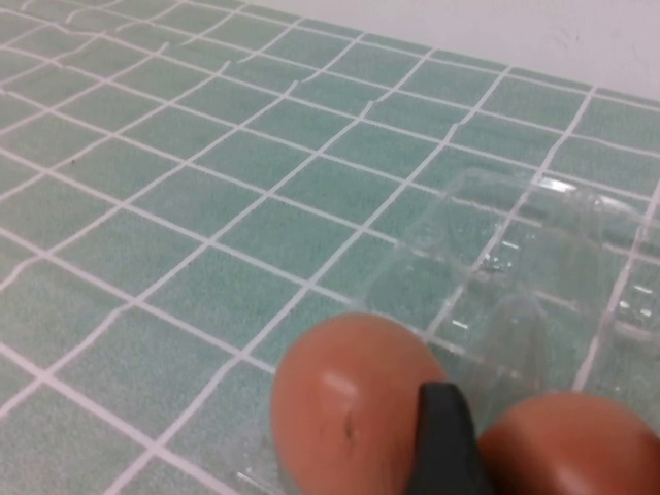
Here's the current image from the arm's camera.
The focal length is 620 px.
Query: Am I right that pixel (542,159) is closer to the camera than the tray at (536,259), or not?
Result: no
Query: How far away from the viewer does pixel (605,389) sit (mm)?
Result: approx. 208 mm
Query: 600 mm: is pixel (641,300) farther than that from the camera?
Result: no
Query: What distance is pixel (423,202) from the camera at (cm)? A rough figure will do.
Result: approx. 28 cm
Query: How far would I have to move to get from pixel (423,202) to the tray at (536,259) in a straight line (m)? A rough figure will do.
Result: approx. 0.05 m
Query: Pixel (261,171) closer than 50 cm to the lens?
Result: yes
